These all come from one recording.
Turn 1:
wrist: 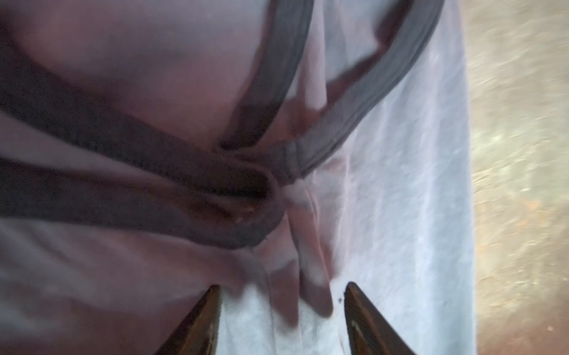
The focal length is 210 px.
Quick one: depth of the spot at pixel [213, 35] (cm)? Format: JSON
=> {"result_cm": 9.1}
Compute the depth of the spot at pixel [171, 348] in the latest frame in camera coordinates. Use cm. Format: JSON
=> {"result_cm": 6.1}
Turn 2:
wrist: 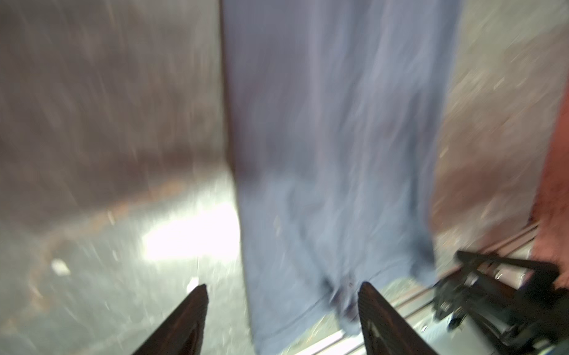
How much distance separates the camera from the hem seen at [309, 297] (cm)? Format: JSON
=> {"result_cm": 21.6}
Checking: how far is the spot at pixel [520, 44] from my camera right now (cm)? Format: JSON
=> {"result_cm": 30.8}
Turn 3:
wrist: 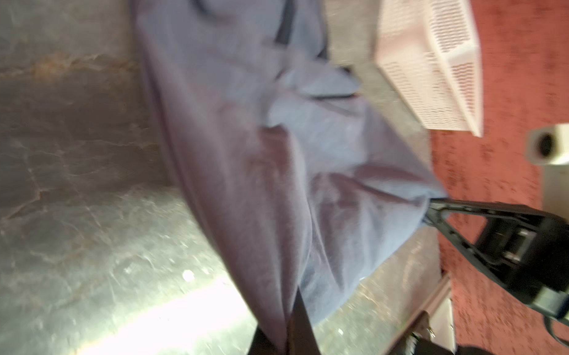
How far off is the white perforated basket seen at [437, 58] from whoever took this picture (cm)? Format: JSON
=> {"result_cm": 32.7}
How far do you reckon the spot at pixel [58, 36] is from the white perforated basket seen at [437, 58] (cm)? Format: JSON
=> {"result_cm": 44.4}
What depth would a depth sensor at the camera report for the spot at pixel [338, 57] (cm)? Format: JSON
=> {"result_cm": 32.8}
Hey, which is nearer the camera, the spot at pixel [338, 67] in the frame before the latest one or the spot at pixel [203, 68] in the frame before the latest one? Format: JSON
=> {"result": "spot at pixel [203, 68] in the frame before the latest one"}
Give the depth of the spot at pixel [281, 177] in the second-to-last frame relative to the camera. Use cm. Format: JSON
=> {"result_cm": 17.3}
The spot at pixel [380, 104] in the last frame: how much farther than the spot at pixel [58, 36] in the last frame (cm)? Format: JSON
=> {"result_cm": 27.9}
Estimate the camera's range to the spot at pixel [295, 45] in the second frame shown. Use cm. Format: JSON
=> {"result_cm": 15.3}
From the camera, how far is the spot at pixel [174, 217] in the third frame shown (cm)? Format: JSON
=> {"result_cm": 16.7}
